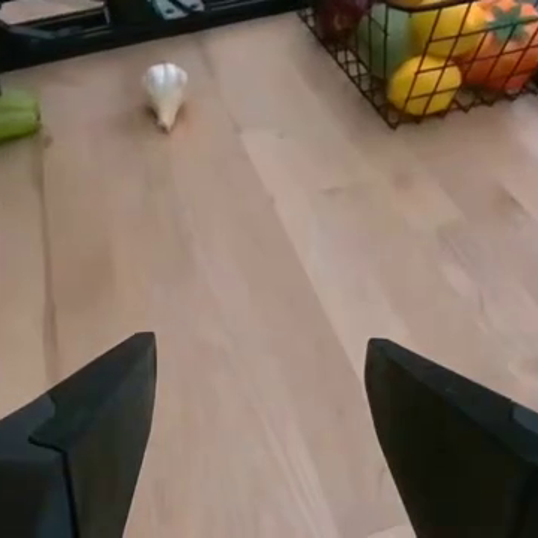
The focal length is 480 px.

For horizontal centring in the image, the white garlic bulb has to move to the right.
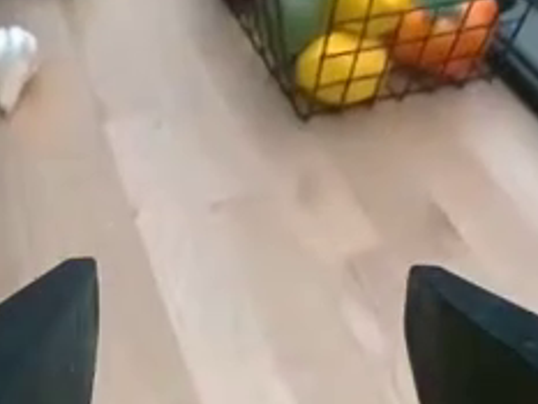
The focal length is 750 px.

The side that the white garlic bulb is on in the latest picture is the left.
